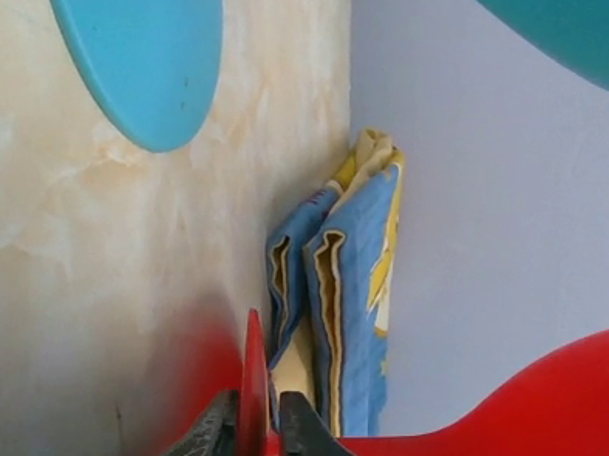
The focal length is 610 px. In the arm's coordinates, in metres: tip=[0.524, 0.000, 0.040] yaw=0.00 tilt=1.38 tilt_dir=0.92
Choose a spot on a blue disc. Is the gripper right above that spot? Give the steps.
Blue disc: at (142, 25)
Where the gripper would land: (259, 399)
Gap right in the image ≈ -0.040 m
Gap up in the image ≈ 0.075 m
Image right, in the arm's axes = (cos(yaw), sin(yaw)) = (cos(0.00), sin(0.00)) = (1.000, 0.000)
Image up, in the arm's axes = (-sin(yaw), cos(yaw)) = (0.000, 1.000)
Move = gap right · image right + gap up · image up = -0.040 · (1.000, 0.000) + 0.075 · (0.000, 1.000) = (-0.040, 0.075) m
Goal = tip + move = (0.524, 0.000) + (-0.040, 0.075) = (0.484, 0.075) m
Distance to move = √((-0.040)² + 0.075²) = 0.085 m
Lined up (within 0.02 m)? 0.085 ≥ 0.02, so no
